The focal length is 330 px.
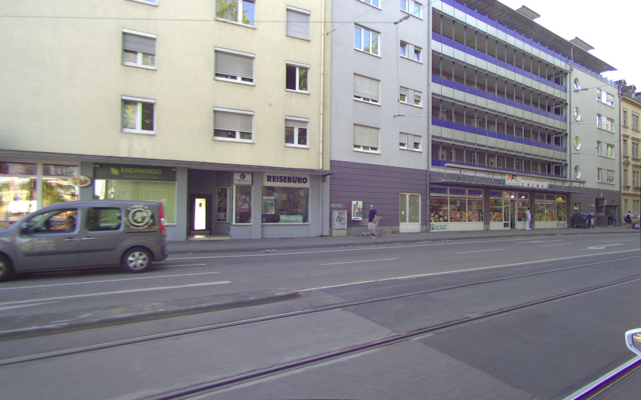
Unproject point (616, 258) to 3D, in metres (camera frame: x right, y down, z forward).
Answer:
(9.17, 1.67, 10.27)

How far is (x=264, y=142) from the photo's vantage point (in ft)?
53.0

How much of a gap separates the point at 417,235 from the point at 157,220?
1340 centimetres

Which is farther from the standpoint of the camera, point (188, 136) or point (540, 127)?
point (540, 127)

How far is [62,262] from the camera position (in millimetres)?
7452

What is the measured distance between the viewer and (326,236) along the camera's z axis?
1620cm

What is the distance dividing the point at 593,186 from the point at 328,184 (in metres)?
32.9

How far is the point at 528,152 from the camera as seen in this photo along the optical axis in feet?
94.1

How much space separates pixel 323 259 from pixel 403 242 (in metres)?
6.64

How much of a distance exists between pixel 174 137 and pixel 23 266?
331 inches

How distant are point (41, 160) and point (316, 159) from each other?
453 inches

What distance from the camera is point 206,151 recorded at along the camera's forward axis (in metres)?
15.1

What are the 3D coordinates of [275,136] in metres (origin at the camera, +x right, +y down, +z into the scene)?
(-2.34, -3.14, 16.36)

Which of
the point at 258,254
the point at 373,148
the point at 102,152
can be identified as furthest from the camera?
the point at 373,148

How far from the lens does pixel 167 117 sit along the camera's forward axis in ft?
47.4

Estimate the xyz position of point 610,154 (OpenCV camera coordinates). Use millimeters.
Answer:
(32381, -5212, 37062)

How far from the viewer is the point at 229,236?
15409 mm

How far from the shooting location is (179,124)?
48.0 ft

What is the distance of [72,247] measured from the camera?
754cm

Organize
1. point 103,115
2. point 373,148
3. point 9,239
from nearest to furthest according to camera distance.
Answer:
1. point 9,239
2. point 103,115
3. point 373,148

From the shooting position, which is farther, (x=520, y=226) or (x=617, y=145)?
(x=617, y=145)

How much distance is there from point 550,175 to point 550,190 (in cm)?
335

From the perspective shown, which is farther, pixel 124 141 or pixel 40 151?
pixel 124 141
